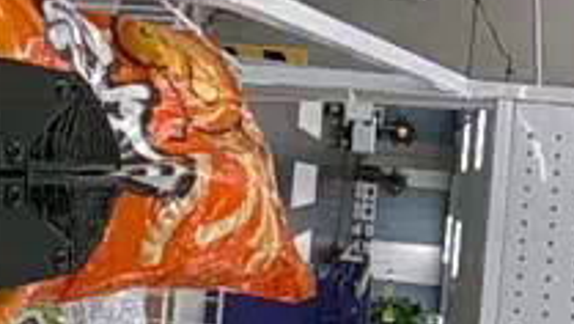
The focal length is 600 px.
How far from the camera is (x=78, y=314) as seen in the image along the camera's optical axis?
1.372ft

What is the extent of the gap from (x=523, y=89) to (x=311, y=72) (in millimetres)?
200

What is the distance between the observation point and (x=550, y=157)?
21.04 inches

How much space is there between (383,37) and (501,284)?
169.8 cm

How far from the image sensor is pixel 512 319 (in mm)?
530

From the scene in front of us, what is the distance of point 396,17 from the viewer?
212.5 cm

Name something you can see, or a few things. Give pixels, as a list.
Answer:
- orange bag (210, 168)

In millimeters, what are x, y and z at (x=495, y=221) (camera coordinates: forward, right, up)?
(539, 194, -55)

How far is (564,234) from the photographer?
20.76 inches

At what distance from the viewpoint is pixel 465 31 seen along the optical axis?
206.3 cm

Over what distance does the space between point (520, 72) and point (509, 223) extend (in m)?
1.629

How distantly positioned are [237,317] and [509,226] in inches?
31.19

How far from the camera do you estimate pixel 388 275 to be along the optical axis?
8169 millimetres

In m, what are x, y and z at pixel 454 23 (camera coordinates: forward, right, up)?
(2.076, 0.593, 0.489)

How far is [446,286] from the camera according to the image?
8.018m
